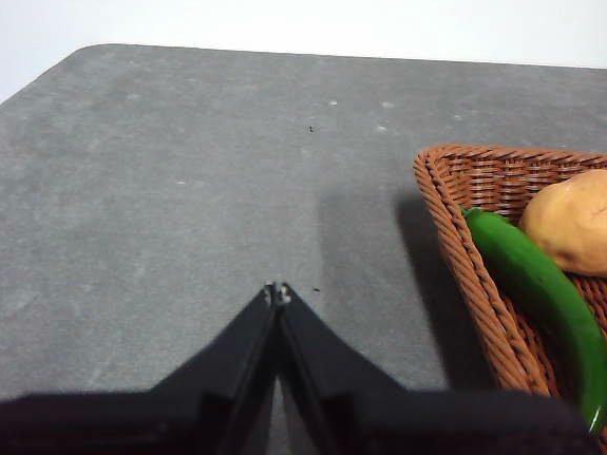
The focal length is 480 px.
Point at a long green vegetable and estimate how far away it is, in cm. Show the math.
Pixel: (545, 286)
Opposite edges: (531, 321), (578, 291)
Span in the image = sqrt((578 - 531)**2 + (321 - 291)**2) = 56 px
True span ~ 2.8 cm
Distance = focal length * true span / span in the image = 480 * 2.8 / 56 = 24.0 cm
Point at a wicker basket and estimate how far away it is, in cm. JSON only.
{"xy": [478, 267], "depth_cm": 23.6}
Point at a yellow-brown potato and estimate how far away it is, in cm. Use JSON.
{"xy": [576, 221], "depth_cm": 28.4}
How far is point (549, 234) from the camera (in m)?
0.292
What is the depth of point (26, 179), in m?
0.391
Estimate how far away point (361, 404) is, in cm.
5.5
